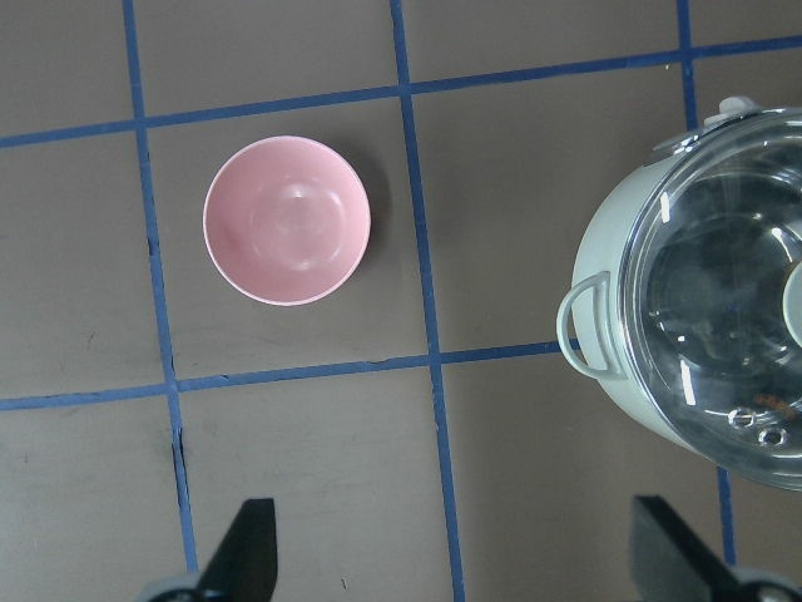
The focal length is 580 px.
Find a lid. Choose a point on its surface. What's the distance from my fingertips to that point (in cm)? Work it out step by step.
Where the fingertips would meet: pixel (449, 511), depth ≈ 16.0 cm
Lid: pixel (711, 272), depth ≈ 45.0 cm
Forward = object depth − fingertip depth = 45.0 − 16.0 = 29.0 cm
Right of the fingertips ≈ 22.5 cm
Down from the fingertips ≈ -8.0 cm
Straight-line distance = √(forward² + right² + down²) = √(29.0² + 22.5² + (-8.0)²) = 37.6 cm
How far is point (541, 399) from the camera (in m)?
0.51
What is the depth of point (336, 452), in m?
0.52
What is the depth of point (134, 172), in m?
0.52
